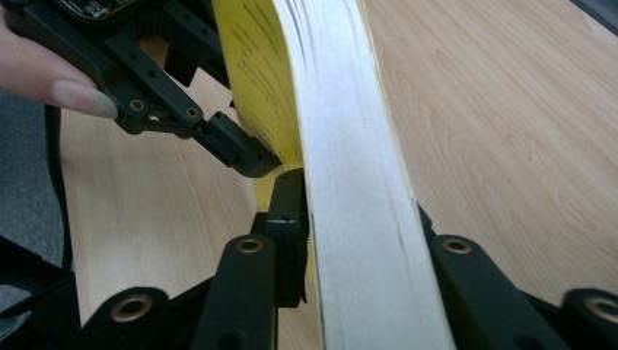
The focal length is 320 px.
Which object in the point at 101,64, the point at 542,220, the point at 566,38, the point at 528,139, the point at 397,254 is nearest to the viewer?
the point at 397,254

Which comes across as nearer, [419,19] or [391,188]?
[391,188]

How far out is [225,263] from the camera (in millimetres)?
67

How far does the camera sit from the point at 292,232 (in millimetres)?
80

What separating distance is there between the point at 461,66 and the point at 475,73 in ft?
0.057

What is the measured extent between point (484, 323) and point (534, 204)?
278 mm

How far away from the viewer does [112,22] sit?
0.435 ft

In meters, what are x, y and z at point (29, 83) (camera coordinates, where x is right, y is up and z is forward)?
(-0.110, 0.036, 0.124)

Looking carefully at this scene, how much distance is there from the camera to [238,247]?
72 mm

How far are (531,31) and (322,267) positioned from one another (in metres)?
0.432

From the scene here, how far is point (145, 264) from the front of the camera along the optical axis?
0.886 feet

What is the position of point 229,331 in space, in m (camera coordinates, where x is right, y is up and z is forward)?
(-0.012, -0.025, 0.050)

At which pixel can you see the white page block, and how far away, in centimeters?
(350,146), 7.7 centimeters

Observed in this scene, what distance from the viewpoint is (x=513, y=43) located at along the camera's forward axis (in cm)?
35.3

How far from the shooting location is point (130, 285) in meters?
0.264

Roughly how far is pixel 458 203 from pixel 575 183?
0.106m

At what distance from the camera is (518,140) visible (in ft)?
0.984

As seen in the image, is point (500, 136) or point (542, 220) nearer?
point (542, 220)
